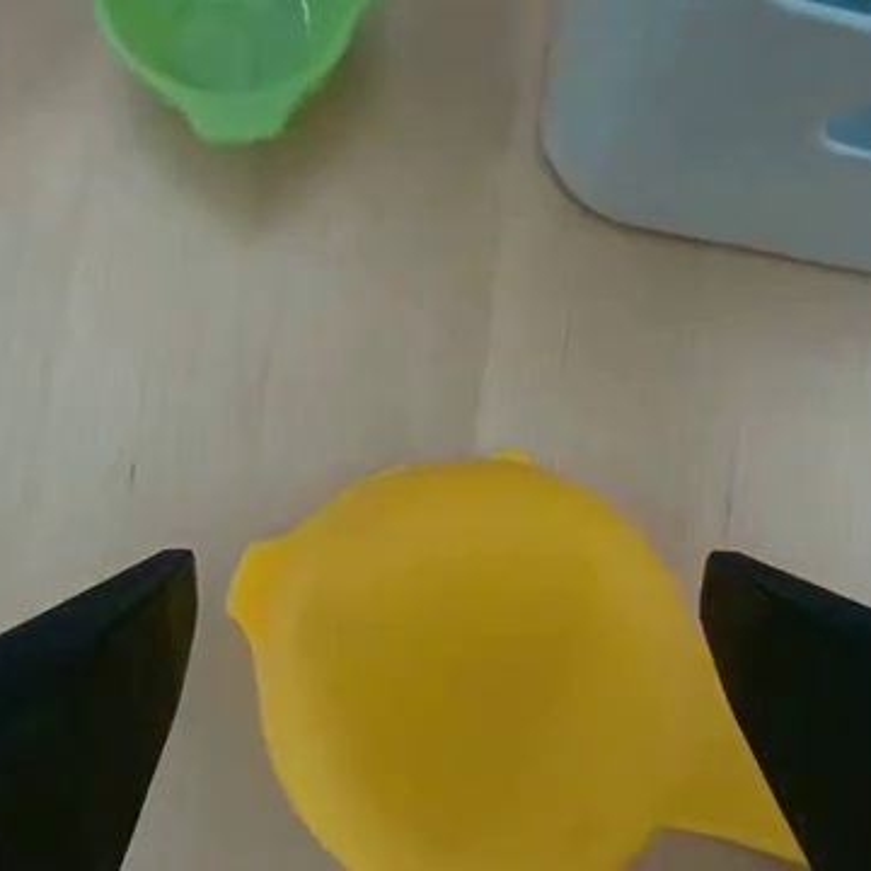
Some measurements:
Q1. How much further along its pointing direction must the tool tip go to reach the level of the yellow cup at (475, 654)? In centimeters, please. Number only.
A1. 0.7

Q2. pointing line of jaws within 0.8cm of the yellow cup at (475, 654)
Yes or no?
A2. No.

